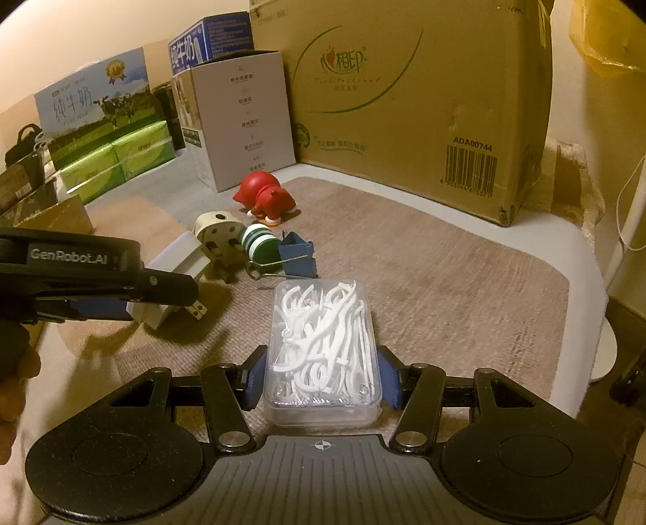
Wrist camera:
the point at (410, 257) camera range ... 25 centimeters
the point at (87, 379)–the point at (537, 151) distance ... 53 centimeters
the point at (507, 333) depth (from camera) ... 17 centimeters
closer to viewer the point at (347, 430) vs the point at (87, 379) ... the point at (347, 430)
true distance the point at (507, 333) to the point at (410, 257) ... 10 centimeters
the point at (537, 151) distance from viewpoint ... 29 centimeters
distance camera to the point at (349, 139) ... 35 centimeters
the point at (354, 27) depth estimate ... 25 centimeters
